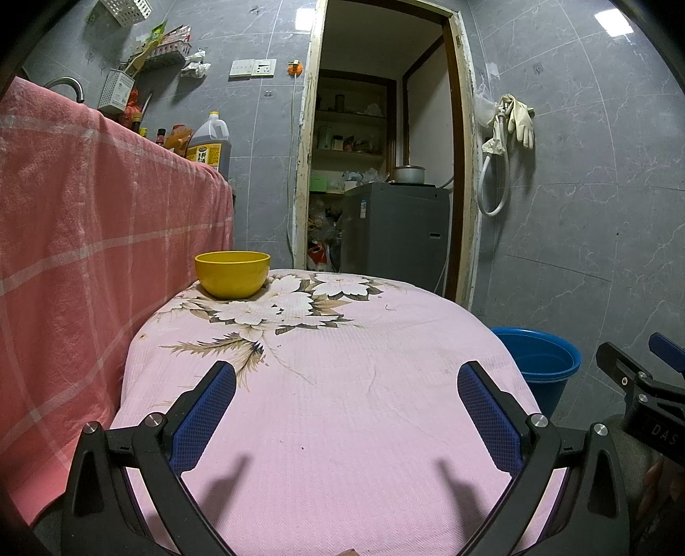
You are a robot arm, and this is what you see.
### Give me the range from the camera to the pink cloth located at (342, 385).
197 millimeters

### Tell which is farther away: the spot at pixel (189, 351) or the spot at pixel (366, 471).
The spot at pixel (189, 351)

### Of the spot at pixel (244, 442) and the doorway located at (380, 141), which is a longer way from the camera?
The doorway located at (380, 141)

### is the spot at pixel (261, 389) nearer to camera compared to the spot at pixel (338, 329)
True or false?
True

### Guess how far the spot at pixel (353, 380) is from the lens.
202 millimeters

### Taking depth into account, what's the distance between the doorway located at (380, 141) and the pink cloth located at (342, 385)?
2285 millimeters

